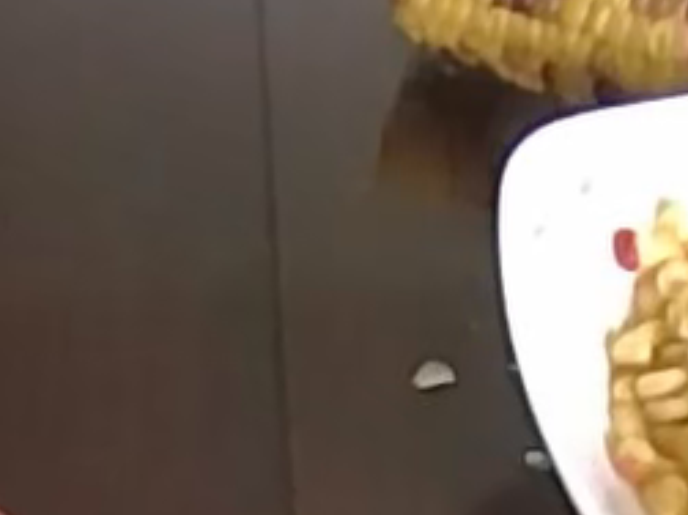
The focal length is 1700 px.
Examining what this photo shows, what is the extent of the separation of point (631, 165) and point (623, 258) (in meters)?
0.021

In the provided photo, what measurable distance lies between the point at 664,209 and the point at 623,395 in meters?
0.048

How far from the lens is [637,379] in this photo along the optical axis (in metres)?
0.347

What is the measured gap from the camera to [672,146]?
0.376m

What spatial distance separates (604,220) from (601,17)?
0.084m

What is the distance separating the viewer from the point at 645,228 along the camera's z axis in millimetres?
370

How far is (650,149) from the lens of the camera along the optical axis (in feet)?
1.226

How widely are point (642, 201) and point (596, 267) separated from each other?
20mm

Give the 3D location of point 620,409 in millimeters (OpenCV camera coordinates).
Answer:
(56, 31, 347)

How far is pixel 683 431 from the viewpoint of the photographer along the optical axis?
0.340 metres

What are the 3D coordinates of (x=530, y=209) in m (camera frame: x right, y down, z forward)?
(0.038, -0.010, 0.352)

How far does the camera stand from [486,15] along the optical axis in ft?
1.446

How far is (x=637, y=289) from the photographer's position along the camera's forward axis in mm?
366

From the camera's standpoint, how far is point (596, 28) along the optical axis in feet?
1.414

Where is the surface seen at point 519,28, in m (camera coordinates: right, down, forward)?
(0.045, -0.059, 0.439)

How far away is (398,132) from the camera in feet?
1.558
